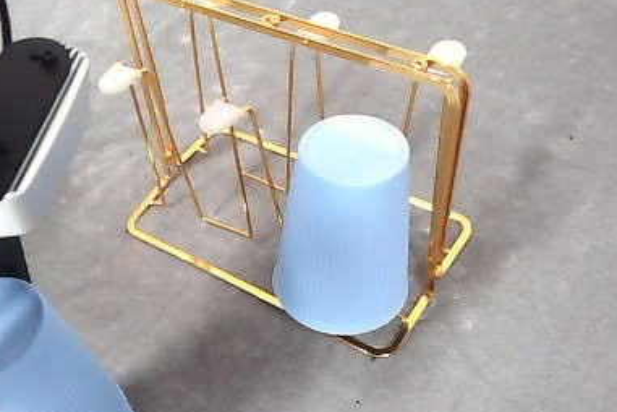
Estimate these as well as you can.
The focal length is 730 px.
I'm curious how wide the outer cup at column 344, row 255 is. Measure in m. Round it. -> 0.06m
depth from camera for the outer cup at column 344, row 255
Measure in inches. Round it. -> 15in
